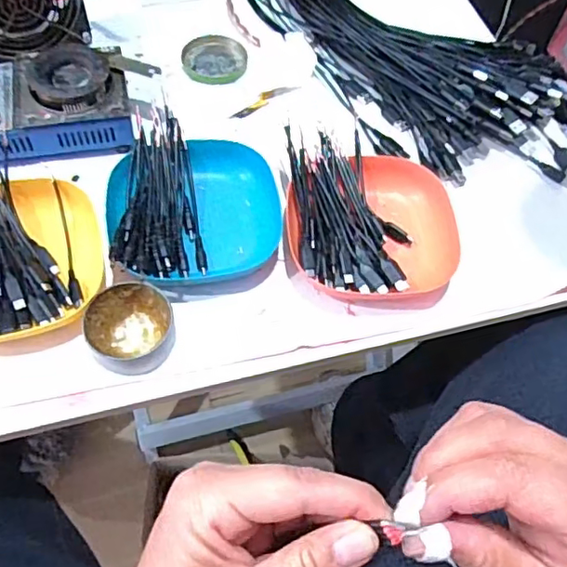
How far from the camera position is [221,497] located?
0.726 ft

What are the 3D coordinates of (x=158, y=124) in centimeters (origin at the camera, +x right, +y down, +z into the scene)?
(-10.8, -13.8, 50.4)

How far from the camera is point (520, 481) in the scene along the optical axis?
206mm

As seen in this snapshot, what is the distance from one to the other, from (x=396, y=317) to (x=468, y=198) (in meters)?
0.147

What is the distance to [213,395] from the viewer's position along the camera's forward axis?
0.954 metres

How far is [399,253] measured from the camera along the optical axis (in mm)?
496

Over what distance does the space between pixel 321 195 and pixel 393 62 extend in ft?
0.681

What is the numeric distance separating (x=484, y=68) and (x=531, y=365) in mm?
297

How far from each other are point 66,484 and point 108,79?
0.622 m

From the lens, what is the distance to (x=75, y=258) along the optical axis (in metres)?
0.471

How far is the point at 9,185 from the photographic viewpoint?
0.473 m

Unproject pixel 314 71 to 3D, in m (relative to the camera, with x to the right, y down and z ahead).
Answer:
(0.032, -0.218, 0.599)

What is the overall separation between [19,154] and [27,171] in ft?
0.093

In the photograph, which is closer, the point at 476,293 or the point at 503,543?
the point at 503,543

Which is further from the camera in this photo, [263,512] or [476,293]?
[476,293]

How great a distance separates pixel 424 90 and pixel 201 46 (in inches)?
9.21

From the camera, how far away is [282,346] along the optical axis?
0.445 meters

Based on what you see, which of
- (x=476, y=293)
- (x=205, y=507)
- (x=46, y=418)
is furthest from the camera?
(x=476, y=293)

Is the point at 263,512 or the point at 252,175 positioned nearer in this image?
the point at 263,512

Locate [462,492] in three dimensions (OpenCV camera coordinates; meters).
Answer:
(0.065, 0.076, 0.211)

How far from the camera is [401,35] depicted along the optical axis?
61.4cm

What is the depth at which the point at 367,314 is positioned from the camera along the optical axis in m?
0.461

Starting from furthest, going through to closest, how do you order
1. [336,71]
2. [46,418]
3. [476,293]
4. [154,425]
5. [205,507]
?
[154,425] > [336,71] > [476,293] > [46,418] > [205,507]
